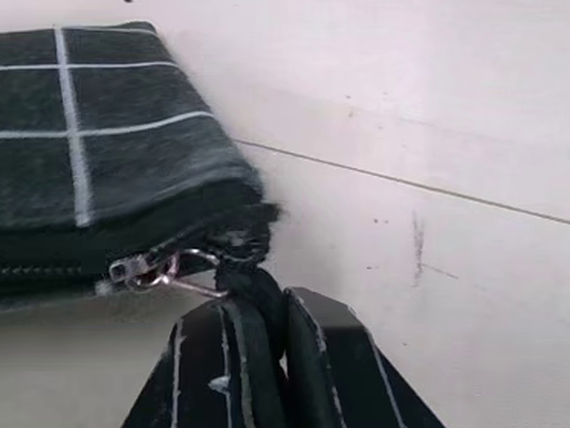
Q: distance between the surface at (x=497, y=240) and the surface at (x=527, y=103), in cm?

The distance is about 5.6 cm.

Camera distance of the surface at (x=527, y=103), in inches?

The surface at (x=527, y=103) sits about 7.8 in away.

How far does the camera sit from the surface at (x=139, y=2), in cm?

It's about 21.3 cm away.

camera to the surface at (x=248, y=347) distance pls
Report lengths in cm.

Somewhere near 7.6 cm.

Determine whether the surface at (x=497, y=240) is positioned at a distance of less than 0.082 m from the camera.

Nope.

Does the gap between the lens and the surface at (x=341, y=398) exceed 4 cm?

Yep.

